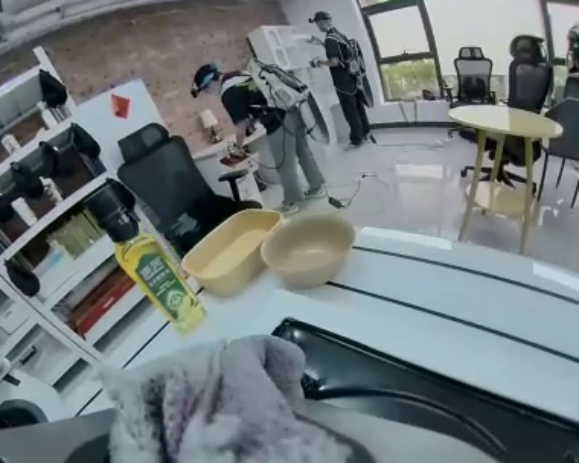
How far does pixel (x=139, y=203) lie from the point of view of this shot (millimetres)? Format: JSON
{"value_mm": 1479}
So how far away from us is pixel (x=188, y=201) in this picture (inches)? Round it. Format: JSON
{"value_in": 60}
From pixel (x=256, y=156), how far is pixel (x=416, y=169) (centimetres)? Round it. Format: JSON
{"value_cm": 167}
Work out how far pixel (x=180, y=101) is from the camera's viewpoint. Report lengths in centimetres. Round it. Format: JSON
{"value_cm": 233}
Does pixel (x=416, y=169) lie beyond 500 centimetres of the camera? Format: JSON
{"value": false}
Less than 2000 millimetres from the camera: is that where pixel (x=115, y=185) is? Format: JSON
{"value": true}
